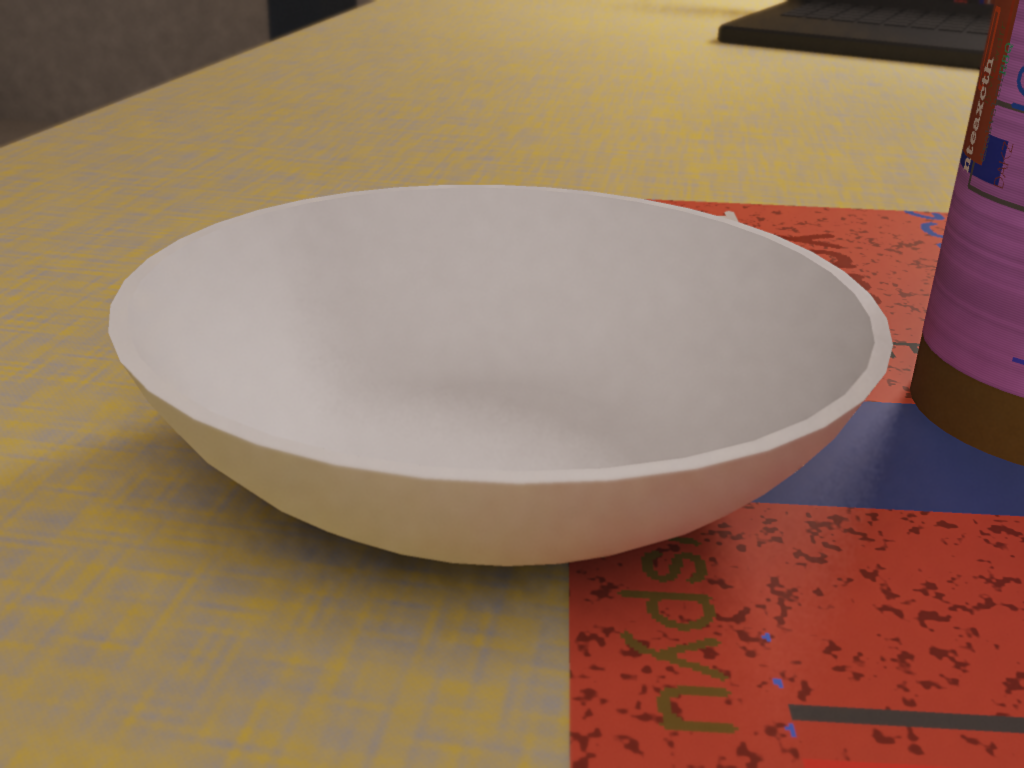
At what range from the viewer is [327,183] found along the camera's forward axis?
1.312 feet

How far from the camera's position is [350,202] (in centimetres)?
25.3

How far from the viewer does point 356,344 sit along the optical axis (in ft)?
0.800

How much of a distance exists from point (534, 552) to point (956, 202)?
0.134 meters

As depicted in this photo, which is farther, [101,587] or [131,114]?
[131,114]

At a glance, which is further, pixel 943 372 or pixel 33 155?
pixel 33 155

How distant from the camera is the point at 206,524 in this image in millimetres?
196

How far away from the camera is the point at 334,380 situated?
23.4cm

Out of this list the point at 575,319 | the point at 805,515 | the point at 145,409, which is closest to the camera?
the point at 805,515

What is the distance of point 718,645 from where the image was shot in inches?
6.67

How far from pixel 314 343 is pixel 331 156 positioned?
0.217 m

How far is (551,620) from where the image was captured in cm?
17.4

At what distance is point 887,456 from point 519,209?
10.4 centimetres

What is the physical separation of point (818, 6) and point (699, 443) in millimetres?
751

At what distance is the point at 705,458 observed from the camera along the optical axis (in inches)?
5.76

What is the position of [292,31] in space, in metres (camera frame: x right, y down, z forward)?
(-0.470, -0.754, 2.280)

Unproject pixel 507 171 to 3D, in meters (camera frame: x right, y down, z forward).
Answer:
(-0.002, -0.085, 0.424)

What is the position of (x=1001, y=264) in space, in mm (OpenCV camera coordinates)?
(99, -24, 216)

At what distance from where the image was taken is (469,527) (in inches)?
5.83

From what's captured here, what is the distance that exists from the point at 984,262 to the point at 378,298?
133 mm

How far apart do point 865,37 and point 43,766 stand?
0.706 meters

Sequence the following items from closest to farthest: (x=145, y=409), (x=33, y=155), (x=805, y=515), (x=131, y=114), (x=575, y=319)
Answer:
(x=805, y=515) < (x=145, y=409) < (x=575, y=319) < (x=33, y=155) < (x=131, y=114)
